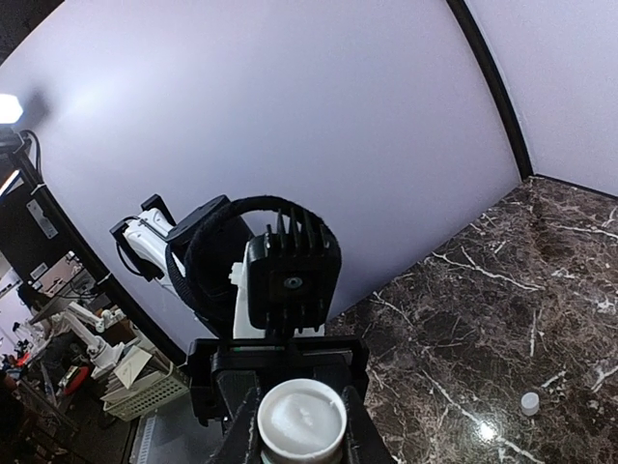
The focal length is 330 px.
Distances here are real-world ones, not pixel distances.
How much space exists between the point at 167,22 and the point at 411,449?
2.722 feet

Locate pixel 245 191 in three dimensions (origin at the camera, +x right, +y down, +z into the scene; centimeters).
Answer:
(-10.8, -8.1, 65.2)

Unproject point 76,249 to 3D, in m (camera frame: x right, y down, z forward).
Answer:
(-0.488, 0.037, 0.612)

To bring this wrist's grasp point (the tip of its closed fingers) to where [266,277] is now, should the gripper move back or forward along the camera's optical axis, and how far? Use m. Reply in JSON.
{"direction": "forward", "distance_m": 0.033}

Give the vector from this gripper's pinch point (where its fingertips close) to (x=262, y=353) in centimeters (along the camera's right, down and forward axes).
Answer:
(-2.0, 1.2, 7.4)

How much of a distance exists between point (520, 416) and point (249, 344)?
0.378m

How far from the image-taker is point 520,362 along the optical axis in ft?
1.217

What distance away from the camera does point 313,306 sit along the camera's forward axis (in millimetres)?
141

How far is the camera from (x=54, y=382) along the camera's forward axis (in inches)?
98.72

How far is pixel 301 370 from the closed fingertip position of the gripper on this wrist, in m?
0.068

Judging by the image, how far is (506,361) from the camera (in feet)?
1.279

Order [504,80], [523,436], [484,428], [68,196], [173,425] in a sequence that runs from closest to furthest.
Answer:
[173,425]
[523,436]
[484,428]
[68,196]
[504,80]

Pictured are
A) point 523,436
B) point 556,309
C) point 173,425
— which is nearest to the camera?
point 173,425

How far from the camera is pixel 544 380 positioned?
326mm

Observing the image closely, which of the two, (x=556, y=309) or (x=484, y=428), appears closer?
(x=484, y=428)

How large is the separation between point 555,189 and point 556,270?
263 mm

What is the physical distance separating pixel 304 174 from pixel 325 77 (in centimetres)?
20.1

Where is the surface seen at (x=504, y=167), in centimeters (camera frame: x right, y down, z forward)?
(52.7, -16.7, 73.1)

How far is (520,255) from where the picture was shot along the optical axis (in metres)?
0.528

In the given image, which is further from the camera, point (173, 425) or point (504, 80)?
point (504, 80)

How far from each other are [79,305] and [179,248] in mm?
1146

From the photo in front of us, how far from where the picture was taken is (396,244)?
737 mm

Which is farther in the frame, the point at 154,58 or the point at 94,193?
the point at 94,193

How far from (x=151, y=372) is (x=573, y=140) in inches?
44.13

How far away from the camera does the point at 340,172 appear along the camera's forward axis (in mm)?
670

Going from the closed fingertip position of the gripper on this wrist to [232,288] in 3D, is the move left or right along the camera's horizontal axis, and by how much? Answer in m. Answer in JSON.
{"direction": "left", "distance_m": 0.048}

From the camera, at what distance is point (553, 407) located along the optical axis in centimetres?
28.8
